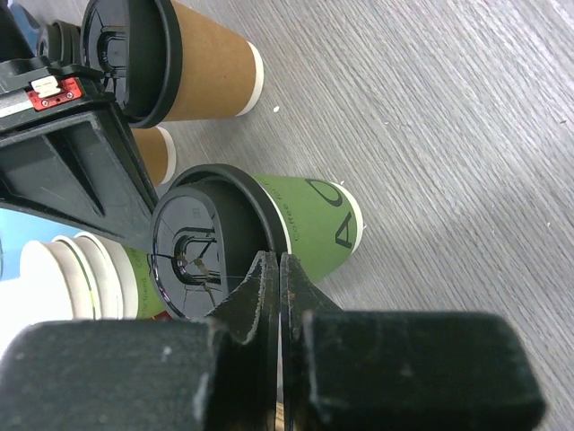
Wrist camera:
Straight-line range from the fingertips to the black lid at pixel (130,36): 0.145 meters.
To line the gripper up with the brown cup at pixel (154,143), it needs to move 0.124 meters left.
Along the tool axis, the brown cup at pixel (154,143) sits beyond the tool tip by 0.193 meters.
